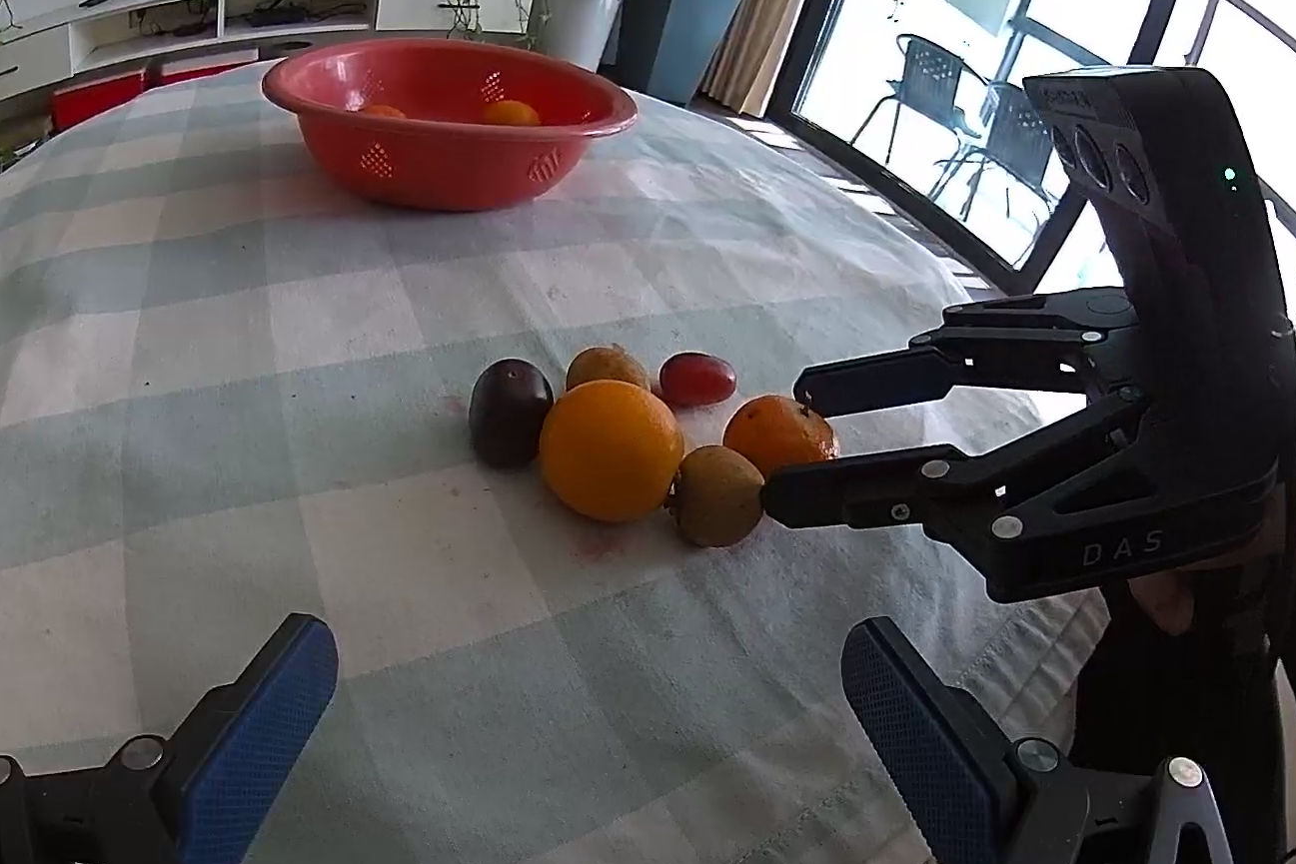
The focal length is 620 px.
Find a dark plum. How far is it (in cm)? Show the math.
Pixel: (510, 412)
Edges: (490, 468), (523, 360)
Span in pixels = √((523 − 490)² + (468 − 360)²) = 113 px
Actual span ≈ 3.3 cm
Distance from the camera = focal length × actual span / span in pixels = 620 × 3.3 / 113 = 18.1 cm
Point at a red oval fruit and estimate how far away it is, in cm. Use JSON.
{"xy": [697, 380], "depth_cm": 21.3}
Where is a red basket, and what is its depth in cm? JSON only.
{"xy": [448, 162], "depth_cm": 23.9}
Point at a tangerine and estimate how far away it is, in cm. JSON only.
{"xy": [779, 434], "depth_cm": 17.9}
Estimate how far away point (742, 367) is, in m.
0.246
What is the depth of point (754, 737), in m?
0.136
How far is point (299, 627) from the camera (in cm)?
9.8
